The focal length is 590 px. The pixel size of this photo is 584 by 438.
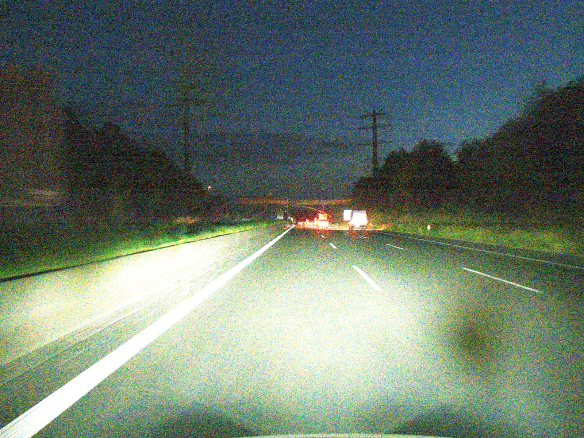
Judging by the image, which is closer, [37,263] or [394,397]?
[394,397]

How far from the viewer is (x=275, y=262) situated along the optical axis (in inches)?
828

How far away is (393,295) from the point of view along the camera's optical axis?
39.9 feet

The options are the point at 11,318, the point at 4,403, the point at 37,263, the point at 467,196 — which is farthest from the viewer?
the point at 467,196

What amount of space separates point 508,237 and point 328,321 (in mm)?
28947

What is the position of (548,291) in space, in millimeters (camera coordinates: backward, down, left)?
(-12600, 1515, -5587)

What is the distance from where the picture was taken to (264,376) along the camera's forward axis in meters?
5.86

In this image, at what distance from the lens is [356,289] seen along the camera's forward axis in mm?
13133

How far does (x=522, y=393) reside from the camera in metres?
5.28

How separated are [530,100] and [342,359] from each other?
1998 inches

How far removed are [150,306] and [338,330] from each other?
12.8 feet

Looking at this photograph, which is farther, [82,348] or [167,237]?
[167,237]

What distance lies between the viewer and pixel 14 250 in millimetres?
8066

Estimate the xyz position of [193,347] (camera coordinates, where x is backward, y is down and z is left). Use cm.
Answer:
(-729, 150, 120)

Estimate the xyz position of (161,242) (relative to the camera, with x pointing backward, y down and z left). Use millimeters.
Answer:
(-14115, 522, 3088)

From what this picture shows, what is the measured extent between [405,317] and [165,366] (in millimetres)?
4492

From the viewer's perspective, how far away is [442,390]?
5384 millimetres

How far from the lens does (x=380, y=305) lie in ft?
35.1

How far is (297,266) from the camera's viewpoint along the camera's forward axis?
19183 millimetres

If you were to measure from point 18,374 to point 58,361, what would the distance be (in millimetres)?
557

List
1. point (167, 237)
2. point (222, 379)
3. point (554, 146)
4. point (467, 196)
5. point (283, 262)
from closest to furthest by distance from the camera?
point (222, 379) → point (167, 237) → point (283, 262) → point (554, 146) → point (467, 196)

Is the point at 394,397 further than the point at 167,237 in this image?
No

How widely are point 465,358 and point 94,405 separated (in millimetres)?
3948
